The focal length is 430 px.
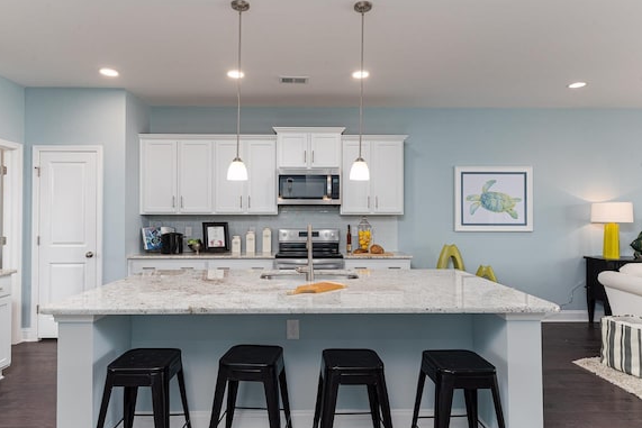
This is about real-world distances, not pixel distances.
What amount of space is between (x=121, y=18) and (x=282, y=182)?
7.52 feet

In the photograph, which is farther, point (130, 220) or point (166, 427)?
point (130, 220)

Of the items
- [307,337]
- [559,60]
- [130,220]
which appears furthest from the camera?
[130,220]

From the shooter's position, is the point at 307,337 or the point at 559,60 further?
the point at 559,60

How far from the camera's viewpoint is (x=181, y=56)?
355cm

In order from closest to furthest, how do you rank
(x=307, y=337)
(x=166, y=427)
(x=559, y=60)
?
(x=166, y=427) < (x=307, y=337) < (x=559, y=60)

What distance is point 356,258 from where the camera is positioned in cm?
456

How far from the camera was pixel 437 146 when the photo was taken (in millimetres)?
5253

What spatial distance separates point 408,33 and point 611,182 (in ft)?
12.3

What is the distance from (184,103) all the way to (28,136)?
1.62m

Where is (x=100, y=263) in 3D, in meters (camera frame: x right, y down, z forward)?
(-2.22, 0.50, 4.33)

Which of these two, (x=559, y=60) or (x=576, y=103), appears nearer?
(x=559, y=60)

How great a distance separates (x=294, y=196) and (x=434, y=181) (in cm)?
176

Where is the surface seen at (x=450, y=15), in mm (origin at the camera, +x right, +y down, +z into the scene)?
(852, -1314, 2860)

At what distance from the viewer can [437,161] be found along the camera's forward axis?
5.25 meters

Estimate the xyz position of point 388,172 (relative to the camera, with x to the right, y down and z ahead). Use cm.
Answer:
(75, -47, 485)

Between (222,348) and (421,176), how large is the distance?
11.6ft

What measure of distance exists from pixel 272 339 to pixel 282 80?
2.63 metres

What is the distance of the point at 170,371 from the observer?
82.4 inches

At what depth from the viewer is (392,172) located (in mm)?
4855

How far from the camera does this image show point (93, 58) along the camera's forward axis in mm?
3563

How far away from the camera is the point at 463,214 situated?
5.26 meters

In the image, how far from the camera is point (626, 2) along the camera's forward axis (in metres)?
2.71
